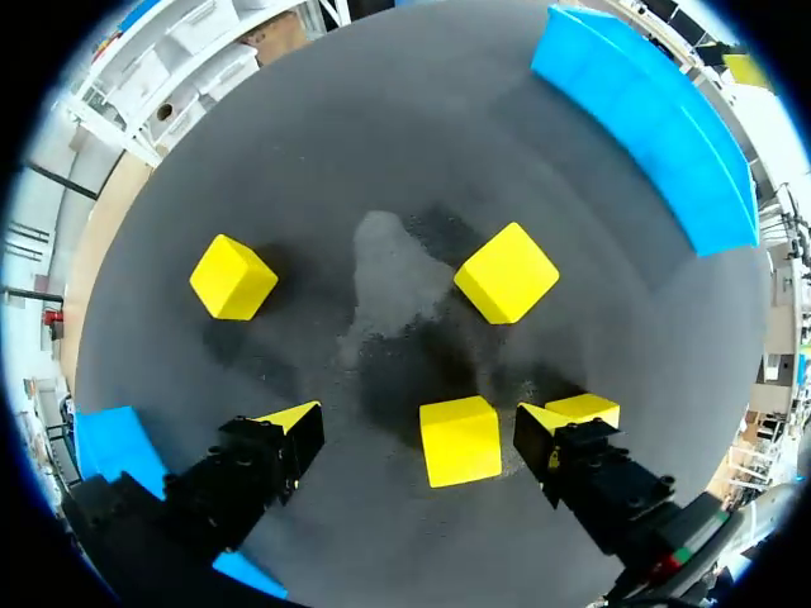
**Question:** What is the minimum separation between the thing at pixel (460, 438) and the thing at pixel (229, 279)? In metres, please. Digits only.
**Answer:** 0.09

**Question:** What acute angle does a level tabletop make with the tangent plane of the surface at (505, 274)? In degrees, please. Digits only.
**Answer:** 2

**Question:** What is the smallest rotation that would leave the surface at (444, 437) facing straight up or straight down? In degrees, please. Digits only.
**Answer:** 6

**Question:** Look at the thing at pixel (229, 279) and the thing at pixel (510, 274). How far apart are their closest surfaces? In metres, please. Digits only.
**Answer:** 0.08

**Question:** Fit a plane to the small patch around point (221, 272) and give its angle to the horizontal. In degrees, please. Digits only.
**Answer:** 5

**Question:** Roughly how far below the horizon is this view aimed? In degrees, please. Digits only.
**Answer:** 84

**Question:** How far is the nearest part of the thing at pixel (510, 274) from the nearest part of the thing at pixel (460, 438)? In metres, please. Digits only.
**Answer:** 0.03

